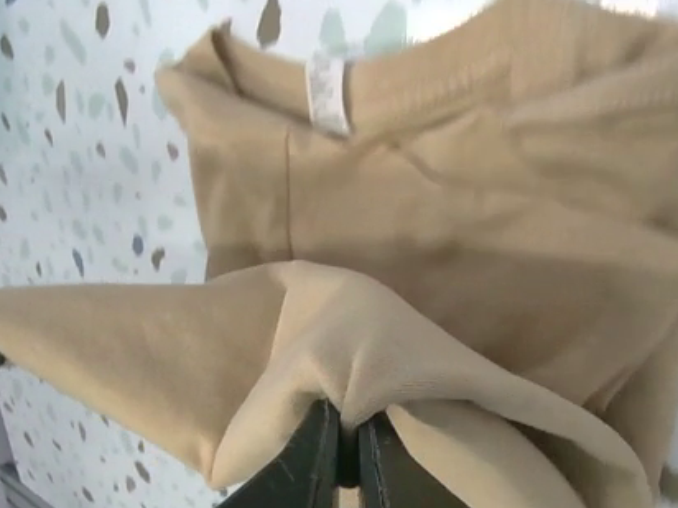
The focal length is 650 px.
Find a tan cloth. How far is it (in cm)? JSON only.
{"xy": [515, 184], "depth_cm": 23.4}
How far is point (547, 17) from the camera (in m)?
0.211
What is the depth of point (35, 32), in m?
0.425
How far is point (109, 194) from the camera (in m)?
0.429
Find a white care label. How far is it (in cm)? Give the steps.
Pixel: (326, 71)
Edges: (325, 54), (329, 131)
Size in pixels = sqrt((329 - 325)^2 + (131 - 54)^2) = 77 px
Real size ≈ 3.2 cm
Distance from the camera = focal length * real size / size in pixels = 650 * 3.2 / 77 = 27.0 cm
